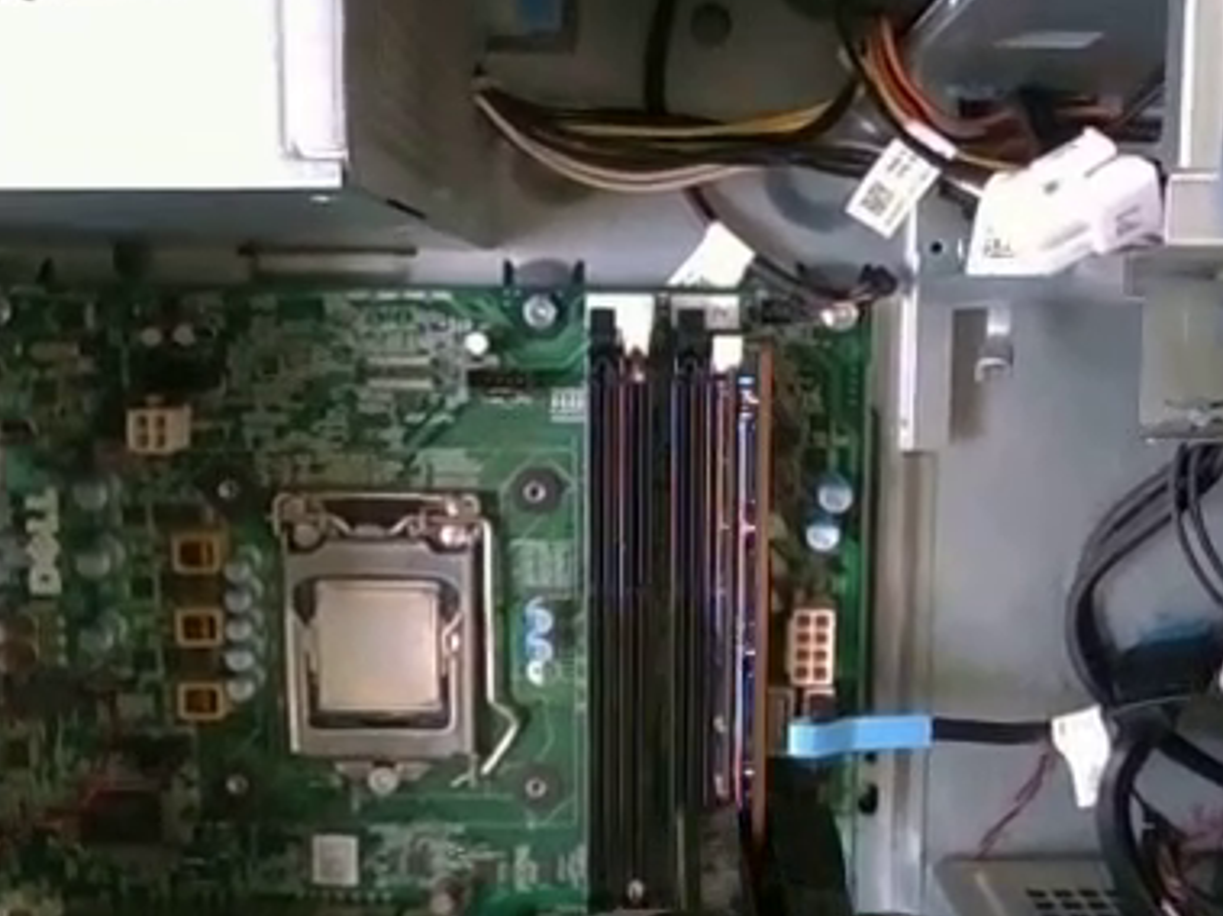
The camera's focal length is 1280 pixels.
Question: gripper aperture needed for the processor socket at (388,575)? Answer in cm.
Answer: 4.8

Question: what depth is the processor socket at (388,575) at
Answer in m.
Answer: 0.309

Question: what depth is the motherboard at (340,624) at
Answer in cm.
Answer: 30.9

